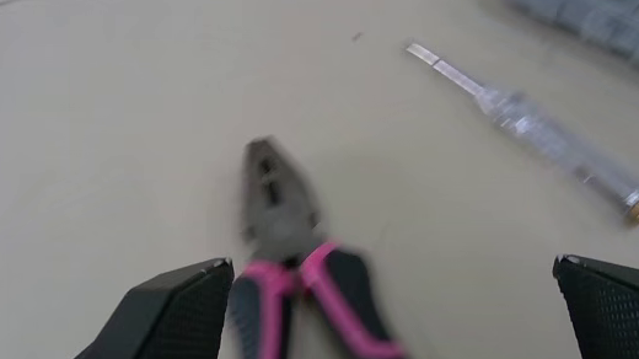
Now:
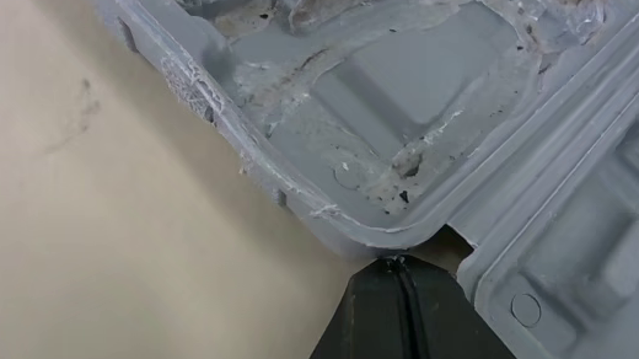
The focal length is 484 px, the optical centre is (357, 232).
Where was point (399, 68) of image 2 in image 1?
out of view
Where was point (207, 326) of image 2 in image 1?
out of view
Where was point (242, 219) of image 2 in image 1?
out of view
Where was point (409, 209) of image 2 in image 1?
out of view
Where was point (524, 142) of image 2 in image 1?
out of view
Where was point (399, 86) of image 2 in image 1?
out of view
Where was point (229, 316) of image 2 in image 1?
out of view
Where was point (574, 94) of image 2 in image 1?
out of view
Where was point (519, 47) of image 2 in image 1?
out of view
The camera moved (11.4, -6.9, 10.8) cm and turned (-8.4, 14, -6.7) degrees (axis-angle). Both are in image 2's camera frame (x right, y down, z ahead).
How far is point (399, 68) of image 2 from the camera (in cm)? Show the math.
Same point in image 1: out of view, so can't triangulate
Depth by eye ≈ 11.9 cm
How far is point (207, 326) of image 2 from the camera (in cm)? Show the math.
Same point in image 1: out of view, so can't triangulate
Depth by eye ≈ 9.6 cm
